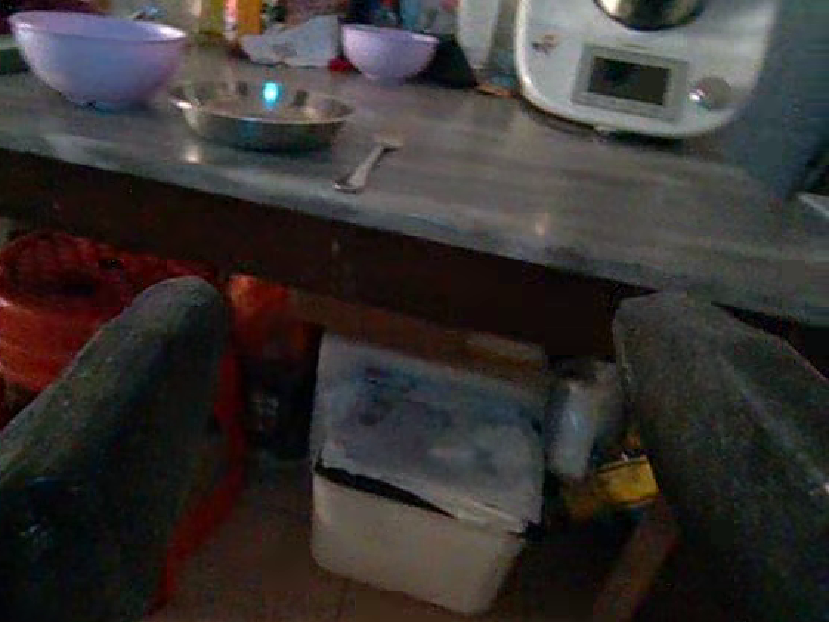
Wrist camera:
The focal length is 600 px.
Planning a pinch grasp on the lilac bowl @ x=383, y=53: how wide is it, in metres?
Roughly 0.071 m.
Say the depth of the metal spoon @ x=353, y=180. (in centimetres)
Roughly 44.0 cm.
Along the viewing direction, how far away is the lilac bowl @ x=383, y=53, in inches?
Roughly 32.7 in.
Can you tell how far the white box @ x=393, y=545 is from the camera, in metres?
Roughly 0.892 m.
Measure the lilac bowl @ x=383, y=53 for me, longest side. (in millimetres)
Roughly 125 mm.
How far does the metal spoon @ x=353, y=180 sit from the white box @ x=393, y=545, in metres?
Roughly 0.655 m.
